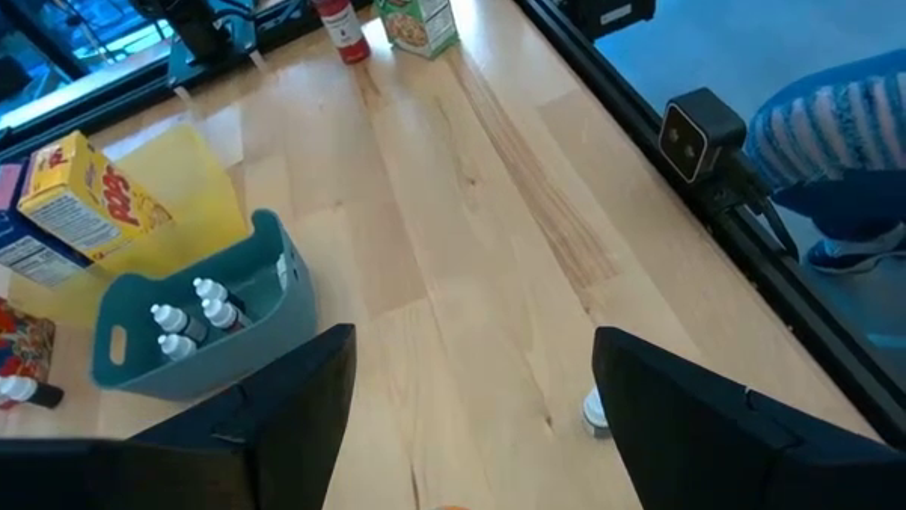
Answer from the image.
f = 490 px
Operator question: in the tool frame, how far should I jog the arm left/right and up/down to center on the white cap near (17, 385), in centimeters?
Shift 33.0 cm to the left and 16.3 cm down.
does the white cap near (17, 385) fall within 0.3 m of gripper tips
No
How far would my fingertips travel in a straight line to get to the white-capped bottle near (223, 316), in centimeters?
I estimate 29.1 cm.
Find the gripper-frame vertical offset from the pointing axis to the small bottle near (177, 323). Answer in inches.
You'd move 4.5 in down.
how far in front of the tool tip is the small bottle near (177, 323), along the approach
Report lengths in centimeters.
23.0 cm from the fingertips.
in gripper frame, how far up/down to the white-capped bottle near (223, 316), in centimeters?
Move the gripper 10.3 cm down.
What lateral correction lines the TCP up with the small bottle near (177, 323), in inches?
It comes to 7.9 in to the left.
